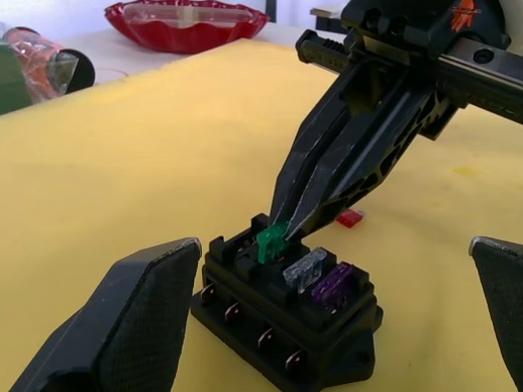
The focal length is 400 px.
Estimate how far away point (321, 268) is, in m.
0.147
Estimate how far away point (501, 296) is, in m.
0.088
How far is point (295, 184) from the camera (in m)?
0.149
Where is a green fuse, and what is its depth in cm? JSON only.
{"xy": [272, 242], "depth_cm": 14.9}
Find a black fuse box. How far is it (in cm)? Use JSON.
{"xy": [278, 327], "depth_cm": 14.5}
